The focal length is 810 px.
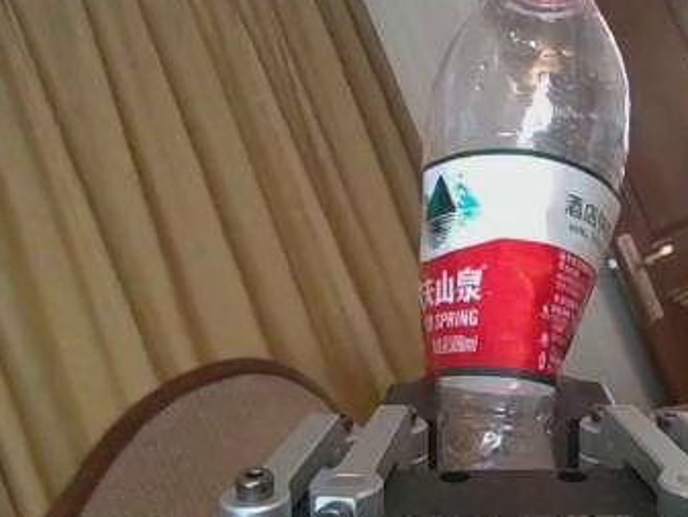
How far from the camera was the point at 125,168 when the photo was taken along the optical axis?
2.374m

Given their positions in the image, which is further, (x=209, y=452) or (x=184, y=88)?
(x=184, y=88)

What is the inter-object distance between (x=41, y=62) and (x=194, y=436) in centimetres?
126.4

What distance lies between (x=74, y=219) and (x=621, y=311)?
1.472 meters

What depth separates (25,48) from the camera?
2.325 metres

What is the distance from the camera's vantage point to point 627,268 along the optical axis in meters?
2.005

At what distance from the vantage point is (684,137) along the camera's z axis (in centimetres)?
222.2

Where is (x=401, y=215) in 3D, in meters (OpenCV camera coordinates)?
(0.209, -0.155, 2.890)

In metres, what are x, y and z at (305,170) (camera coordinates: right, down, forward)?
(-0.124, -0.295, 2.718)

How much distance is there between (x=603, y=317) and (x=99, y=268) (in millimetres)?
1350

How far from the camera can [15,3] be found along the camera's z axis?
7.698 ft

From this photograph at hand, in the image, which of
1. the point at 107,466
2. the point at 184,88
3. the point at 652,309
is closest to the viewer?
the point at 107,466

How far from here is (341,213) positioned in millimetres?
2780

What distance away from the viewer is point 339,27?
3.005 meters

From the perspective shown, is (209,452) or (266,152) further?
(266,152)

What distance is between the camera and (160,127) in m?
2.474

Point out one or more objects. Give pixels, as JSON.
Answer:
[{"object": "bottle", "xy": [517, 207]}]

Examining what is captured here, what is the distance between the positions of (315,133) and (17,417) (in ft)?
4.309
